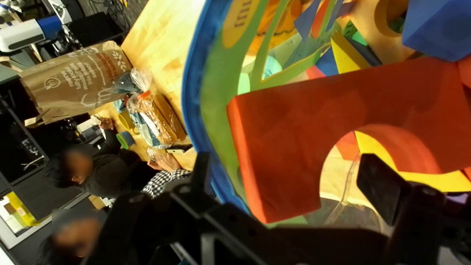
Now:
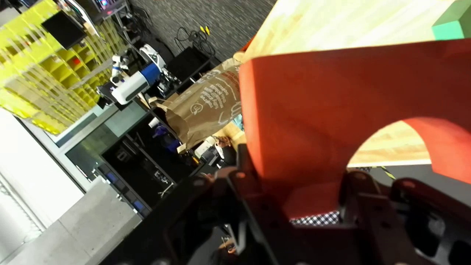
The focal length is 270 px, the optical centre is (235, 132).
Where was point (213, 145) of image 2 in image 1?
[97, 125]
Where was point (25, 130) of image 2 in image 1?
out of view
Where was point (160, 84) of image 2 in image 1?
[57, 43]
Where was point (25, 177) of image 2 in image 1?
out of view
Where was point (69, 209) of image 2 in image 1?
out of view
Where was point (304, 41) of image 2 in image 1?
[170, 48]
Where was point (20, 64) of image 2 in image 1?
out of view
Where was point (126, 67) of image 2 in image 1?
[18, 9]
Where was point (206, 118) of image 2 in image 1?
[62, 96]
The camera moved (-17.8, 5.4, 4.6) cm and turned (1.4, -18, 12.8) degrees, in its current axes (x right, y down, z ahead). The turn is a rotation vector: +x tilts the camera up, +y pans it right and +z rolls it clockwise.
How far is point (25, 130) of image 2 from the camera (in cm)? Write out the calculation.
Same point in image 1: out of view, so can't triangulate
Depth ≈ 552.9 cm
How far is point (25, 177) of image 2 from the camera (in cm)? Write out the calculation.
Same point in image 1: out of view, so can't triangulate
Depth ≈ 535.7 cm
